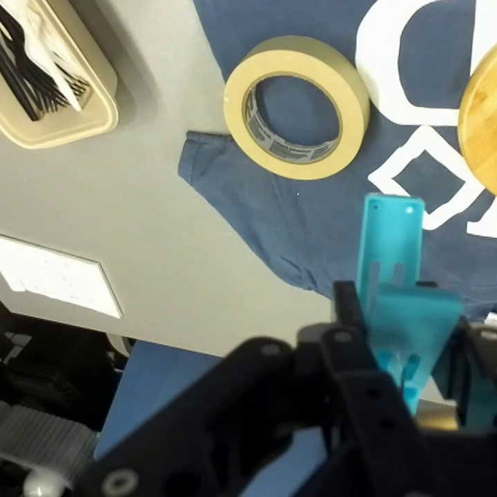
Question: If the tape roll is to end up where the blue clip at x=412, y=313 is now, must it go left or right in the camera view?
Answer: Right

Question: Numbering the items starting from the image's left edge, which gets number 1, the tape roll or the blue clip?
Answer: The tape roll

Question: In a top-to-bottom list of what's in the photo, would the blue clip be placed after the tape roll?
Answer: Yes

